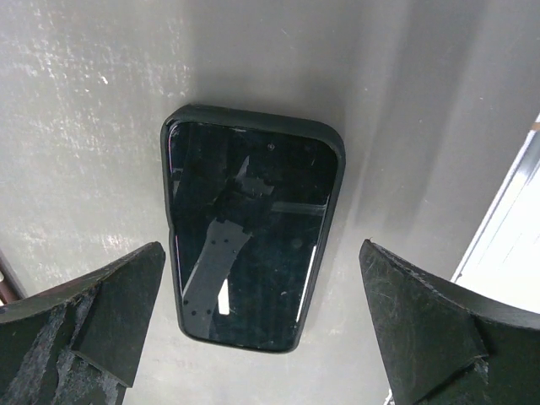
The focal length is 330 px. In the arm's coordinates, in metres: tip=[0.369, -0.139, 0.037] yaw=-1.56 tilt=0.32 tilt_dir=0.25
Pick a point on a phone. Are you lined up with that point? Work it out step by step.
Phone: pixel (249, 253)
Going straight down, the gripper lands at: (263, 239)
Error right in the picture ≈ -0.007 m
Error up in the picture ≈ -0.010 m
Picture right, in the arm's axes = (cos(yaw), sin(yaw)) = (cos(-1.56), sin(-1.56)) = (0.011, -1.000)
Picture up, in the arm's axes = (-sin(yaw), cos(yaw)) = (1.000, 0.011)
Move = error right × picture right + error up × picture up = -0.007 × (0.011, -1.000) + (-0.010) × (1.000, 0.011) = (-0.010, 0.007) m
Goal = tip + move = (0.369, -0.139) + (-0.010, 0.007) = (0.359, -0.132) m
Length of the move = √((-0.010)² + 0.007²) = 0.012 m
Lined up (within 0.02 m)? 0.012 < 0.02, so yes
